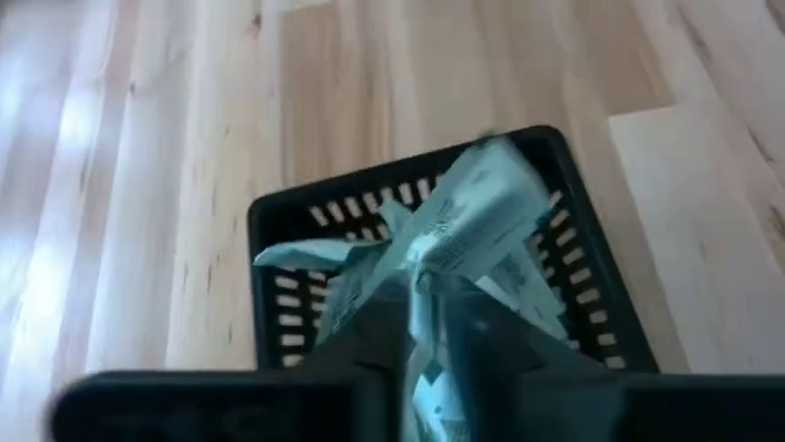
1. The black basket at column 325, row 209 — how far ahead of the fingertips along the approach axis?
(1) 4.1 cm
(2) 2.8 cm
(1) 4.1 cm
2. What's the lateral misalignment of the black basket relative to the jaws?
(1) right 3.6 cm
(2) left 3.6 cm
(2) left 3.6 cm
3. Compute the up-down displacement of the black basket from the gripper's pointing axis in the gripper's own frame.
up 1.1 cm
